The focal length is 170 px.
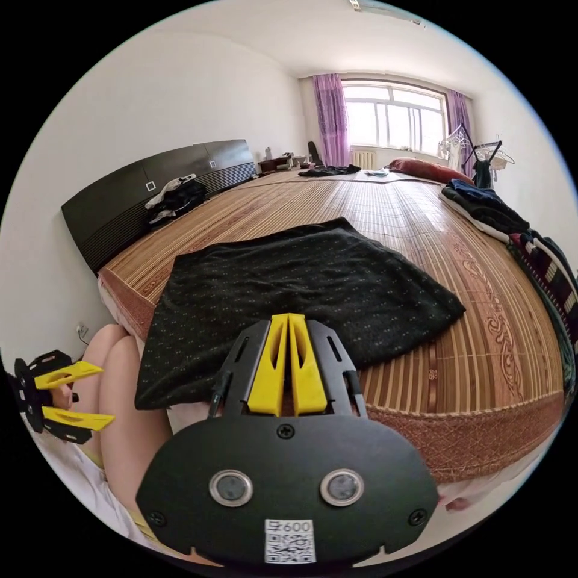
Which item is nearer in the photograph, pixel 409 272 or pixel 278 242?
pixel 409 272

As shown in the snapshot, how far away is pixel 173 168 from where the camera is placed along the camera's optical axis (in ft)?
3.635

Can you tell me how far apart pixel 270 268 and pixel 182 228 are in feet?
2.214

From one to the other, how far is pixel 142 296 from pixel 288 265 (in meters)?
0.371

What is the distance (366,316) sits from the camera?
0.190m

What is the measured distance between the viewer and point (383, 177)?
0.876 metres

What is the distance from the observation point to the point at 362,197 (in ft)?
1.904

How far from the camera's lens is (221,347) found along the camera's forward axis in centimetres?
19.0

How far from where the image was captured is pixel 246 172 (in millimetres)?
1935

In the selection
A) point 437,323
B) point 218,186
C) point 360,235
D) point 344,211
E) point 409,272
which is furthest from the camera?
point 218,186

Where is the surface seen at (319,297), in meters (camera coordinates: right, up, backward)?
(0.045, -0.004, -0.223)

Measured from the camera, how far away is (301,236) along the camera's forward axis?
1.192 ft

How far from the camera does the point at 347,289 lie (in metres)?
0.223

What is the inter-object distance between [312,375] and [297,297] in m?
0.161

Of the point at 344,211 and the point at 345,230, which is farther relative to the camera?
the point at 344,211

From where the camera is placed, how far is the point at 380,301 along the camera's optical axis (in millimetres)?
201

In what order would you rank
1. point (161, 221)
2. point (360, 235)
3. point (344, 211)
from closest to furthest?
point (360, 235) → point (344, 211) → point (161, 221)

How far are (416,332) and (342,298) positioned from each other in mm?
103

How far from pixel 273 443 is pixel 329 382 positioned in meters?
0.035

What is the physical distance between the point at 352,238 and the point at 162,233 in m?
0.904

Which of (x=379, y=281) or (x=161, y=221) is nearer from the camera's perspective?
(x=379, y=281)

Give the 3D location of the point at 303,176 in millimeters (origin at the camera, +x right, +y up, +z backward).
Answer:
(150, 994, -1229)

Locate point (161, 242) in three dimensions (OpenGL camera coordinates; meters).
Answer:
(-0.548, 0.228, -0.611)
